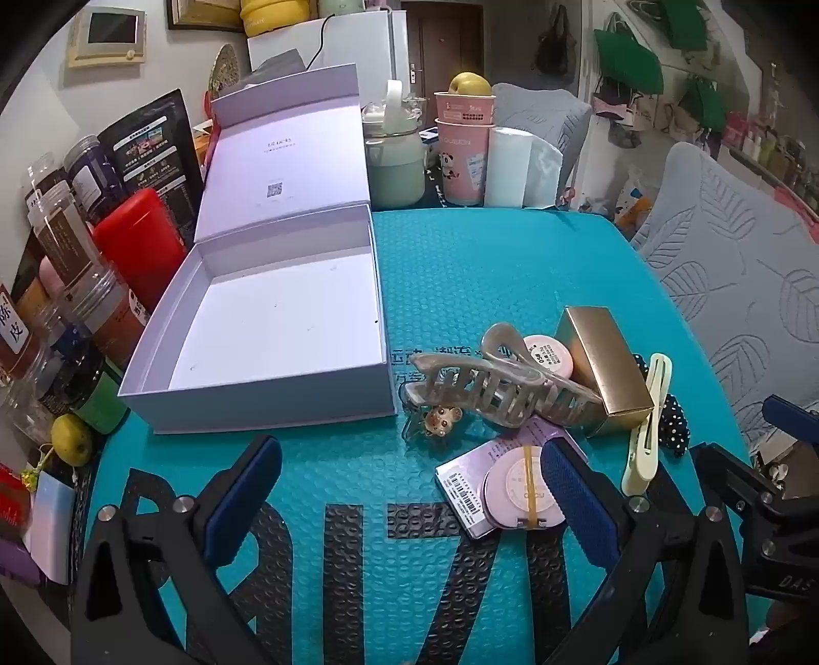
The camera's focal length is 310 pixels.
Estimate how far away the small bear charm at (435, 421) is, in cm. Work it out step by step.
Real size: about 1.8 cm
Opposite edges: (423, 420), (454, 423)
Size in pixels = sqrt((454 - 423)^2 + (423 - 420)^2) = 31 px
Distance = focal length * real size / size in pixels = 310 * 1.8 / 31 = 18.0 cm
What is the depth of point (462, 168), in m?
0.391
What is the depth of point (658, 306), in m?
0.271
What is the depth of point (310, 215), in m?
0.312
